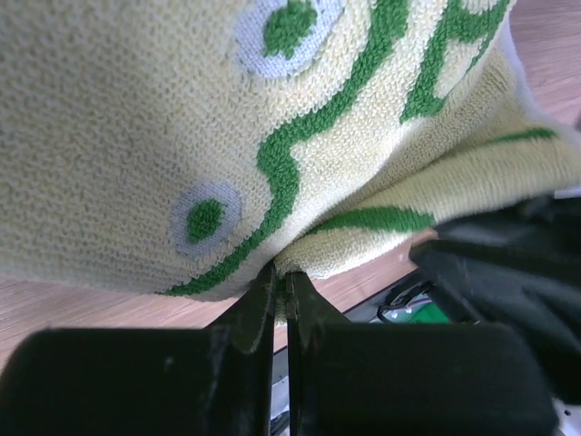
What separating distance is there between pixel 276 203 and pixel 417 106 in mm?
48

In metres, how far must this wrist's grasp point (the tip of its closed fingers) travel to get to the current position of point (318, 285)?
0.10

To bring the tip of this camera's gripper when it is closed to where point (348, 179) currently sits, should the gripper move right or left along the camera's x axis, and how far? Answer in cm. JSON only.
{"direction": "right", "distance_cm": 2.1}

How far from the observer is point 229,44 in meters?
0.06

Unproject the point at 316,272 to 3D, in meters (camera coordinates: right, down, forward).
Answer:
(0.009, 0.019, 0.127)

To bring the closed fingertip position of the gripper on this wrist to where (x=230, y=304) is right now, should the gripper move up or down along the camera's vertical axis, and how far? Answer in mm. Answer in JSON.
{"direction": "down", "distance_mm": 24}

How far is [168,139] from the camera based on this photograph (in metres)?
0.07

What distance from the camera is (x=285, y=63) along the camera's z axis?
70 mm

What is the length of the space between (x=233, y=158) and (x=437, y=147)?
0.08 metres

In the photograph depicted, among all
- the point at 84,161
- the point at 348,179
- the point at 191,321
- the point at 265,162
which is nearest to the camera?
the point at 84,161

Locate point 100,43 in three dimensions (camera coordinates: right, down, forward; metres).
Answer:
(-0.028, -0.026, 0.052)

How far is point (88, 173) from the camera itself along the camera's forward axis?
0.06m

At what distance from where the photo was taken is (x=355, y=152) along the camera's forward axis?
0.10 metres

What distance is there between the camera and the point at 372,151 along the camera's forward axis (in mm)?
105

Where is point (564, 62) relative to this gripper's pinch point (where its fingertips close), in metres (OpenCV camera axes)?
(0.153, -0.105, 0.044)

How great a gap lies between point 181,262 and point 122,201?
0.091 feet

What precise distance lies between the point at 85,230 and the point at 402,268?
349 millimetres

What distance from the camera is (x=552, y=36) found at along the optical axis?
0.528 ft

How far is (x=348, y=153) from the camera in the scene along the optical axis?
100mm

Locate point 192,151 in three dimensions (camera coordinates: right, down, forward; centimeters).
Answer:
(-2.0, -1.4, 7.2)

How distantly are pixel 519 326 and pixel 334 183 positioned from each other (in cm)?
9.4

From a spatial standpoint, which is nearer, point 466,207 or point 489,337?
point 489,337

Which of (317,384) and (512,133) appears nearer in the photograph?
(317,384)

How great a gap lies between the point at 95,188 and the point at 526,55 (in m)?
0.18

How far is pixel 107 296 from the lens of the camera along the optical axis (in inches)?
4.55

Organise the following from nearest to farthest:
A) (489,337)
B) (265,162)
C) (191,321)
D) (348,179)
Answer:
(489,337), (265,162), (348,179), (191,321)

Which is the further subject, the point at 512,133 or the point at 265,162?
the point at 512,133
